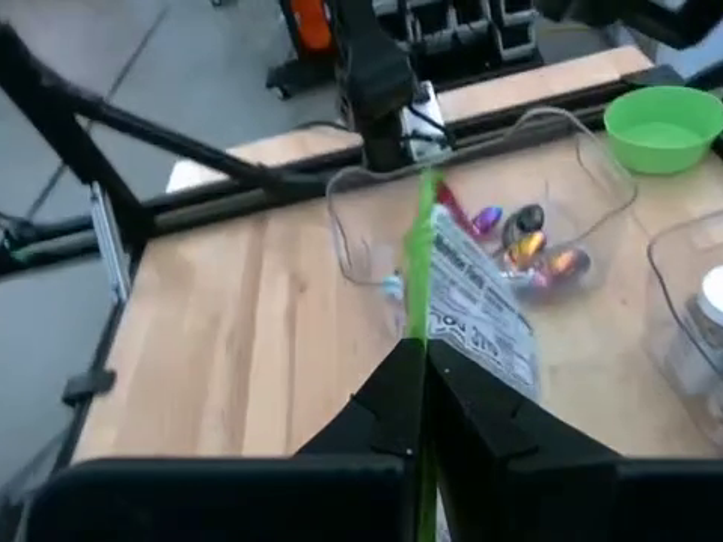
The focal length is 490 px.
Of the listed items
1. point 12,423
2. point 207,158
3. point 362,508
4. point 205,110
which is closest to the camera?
point 362,508

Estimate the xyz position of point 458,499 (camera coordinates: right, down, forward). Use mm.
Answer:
(15, 36, 76)

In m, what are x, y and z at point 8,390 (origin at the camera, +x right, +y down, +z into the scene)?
(-1.249, 0.423, 1.733)

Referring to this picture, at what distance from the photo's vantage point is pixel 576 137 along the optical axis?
1.997 feet

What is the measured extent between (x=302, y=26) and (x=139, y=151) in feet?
3.474

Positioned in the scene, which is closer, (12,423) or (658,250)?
(658,250)

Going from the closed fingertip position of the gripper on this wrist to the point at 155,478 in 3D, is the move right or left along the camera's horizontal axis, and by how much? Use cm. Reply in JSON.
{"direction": "left", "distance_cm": 2.8}

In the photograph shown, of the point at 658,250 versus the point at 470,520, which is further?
the point at 658,250

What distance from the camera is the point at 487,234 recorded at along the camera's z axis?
0.527 metres

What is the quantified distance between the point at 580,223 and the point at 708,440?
9.59 inches

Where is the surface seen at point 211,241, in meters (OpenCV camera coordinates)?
(-0.202, -0.040, 0.663)

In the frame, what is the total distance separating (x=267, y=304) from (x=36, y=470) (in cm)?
134.5

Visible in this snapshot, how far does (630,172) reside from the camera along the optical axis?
54.4 centimetres

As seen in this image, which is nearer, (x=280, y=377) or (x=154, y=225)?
(x=280, y=377)

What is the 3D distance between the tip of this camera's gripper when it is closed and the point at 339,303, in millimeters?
423

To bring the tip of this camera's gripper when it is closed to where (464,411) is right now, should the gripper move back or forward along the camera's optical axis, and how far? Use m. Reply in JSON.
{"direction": "back", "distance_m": 0.037}

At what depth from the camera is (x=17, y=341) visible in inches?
75.47

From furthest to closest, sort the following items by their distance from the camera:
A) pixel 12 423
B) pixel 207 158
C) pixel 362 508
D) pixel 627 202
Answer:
pixel 12 423 > pixel 207 158 > pixel 627 202 > pixel 362 508

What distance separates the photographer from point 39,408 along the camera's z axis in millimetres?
1634

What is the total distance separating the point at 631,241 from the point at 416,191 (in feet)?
0.835

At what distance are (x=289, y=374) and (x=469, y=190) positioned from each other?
0.306m

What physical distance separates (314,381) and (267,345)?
7.5cm

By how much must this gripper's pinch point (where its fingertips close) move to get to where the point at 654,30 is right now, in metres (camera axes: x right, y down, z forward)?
(0.096, -0.109, 0.069)

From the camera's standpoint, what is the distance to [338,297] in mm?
537

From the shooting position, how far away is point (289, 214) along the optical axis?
2.154ft

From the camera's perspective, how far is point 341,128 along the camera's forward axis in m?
0.754

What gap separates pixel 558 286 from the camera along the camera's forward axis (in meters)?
0.453
